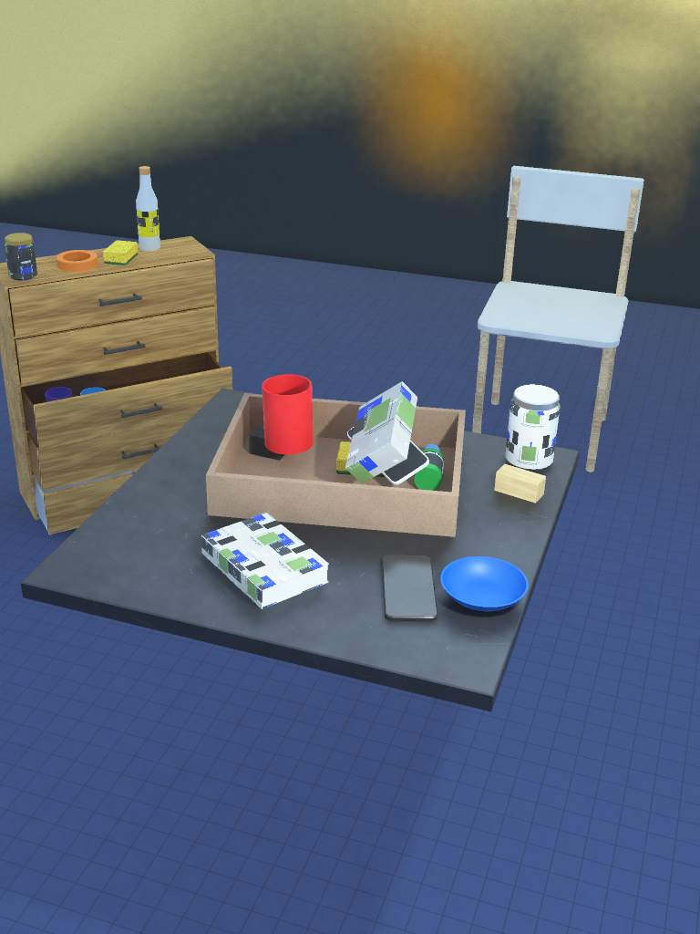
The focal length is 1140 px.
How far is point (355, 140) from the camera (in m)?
5.04
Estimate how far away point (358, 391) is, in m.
4.16
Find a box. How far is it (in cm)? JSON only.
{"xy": [382, 432], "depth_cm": 182.9}
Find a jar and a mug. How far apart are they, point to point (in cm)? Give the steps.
Jar: pixel (532, 427), depth ≈ 194.7 cm
Mug: pixel (288, 414), depth ≈ 190.1 cm
Offset across the image ≈ 41.5 cm
Depth offset = 194.7 - 190.1 = 4.6 cm
Distance = sqrt(offset across the image^2 + depth offset^2) = sqrt(41.5^2 + 4.6^2) = 41.8 cm
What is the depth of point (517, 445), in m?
1.98
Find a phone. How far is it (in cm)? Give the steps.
Pixel: (408, 588)
Opposite edges: (383, 589), (434, 586)
Apparent size = sqrt((434 - 383)^2 + (589 - 586)^2) = 51 px
Physical size ≈ 7.6 cm
Depth = focal length * physical size / apparent size = 1140 * 7.6 / 51 = 169.9 cm
